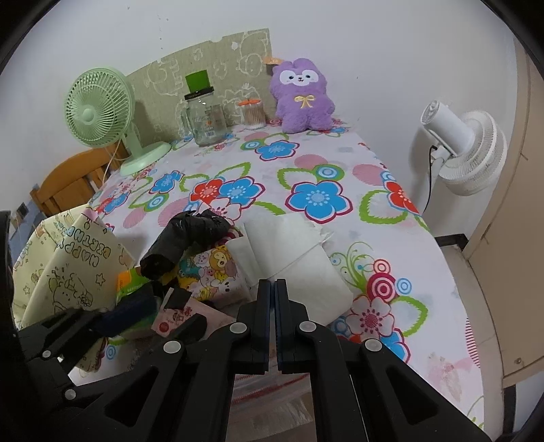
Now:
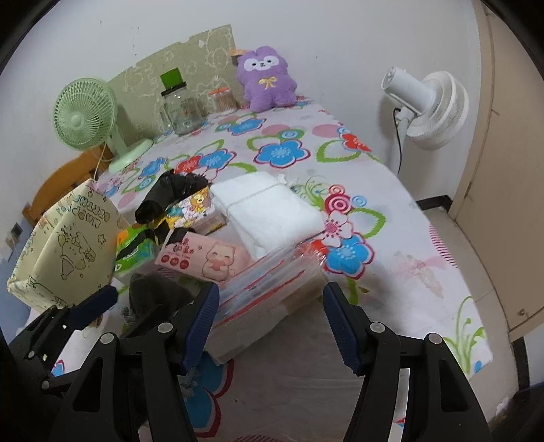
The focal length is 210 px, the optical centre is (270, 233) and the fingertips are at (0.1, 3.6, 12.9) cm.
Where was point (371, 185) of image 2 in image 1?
[418, 264]
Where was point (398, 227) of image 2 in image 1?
[438, 323]
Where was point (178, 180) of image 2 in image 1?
[195, 226]
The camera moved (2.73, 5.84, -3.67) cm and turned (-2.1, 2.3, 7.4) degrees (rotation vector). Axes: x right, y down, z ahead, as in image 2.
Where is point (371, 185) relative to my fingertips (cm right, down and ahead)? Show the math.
Same point in image 1: (418, 264)
Lens distortion: too large to triangulate
Estimated depth ≈ 20.9 cm
Right of the camera ≈ 11.2 cm
Down from the camera ≈ -5.3 cm
Offset = (right, down, depth) - fingertips = (11.2, -5.3, 20.9) - (0.1, 3.6, 12.9) = (11.1, -8.9, 8.0) cm
Would closing now pinch that exact spot? no
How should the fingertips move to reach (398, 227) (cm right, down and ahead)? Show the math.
Same point in image 1: (438, 323)
Lens distortion: too large to triangulate
Estimated depth ≈ 16.6 cm
Right of the camera ≈ 11.7 cm
Down from the camera ≈ -0.5 cm
Offset = (right, down, depth) - fingertips = (11.7, -0.5, 16.6) - (0.1, 3.6, 12.9) = (11.6, -4.1, 3.7) cm
Would closing now pinch that exact spot? no
